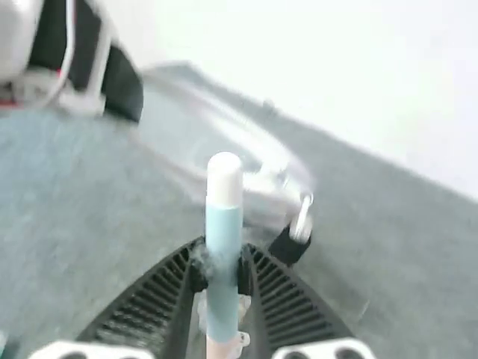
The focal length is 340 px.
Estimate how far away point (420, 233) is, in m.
0.338
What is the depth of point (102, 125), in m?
0.445
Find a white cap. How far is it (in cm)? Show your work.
Position in the image: (225, 166)
Edges: (224, 152), (224, 206)
Size in the image = 206 - 152 = 54 px
True size: about 1.9 cm
Depth = focal length * true size / size in the image = 340 * 1.9 / 54 = 12.0 cm
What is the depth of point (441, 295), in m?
0.287
